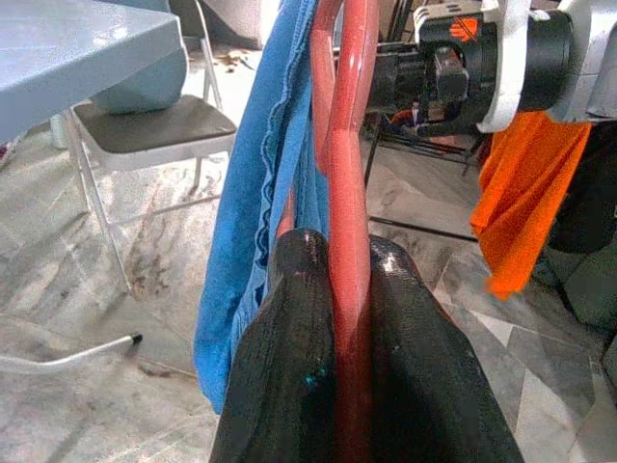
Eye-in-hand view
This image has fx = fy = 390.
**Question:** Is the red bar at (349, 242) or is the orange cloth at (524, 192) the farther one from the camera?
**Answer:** orange cloth

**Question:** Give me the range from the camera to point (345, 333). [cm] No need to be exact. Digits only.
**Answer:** 7

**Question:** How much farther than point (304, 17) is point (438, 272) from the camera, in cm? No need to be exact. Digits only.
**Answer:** 115

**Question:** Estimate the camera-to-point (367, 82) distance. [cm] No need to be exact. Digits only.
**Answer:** 8

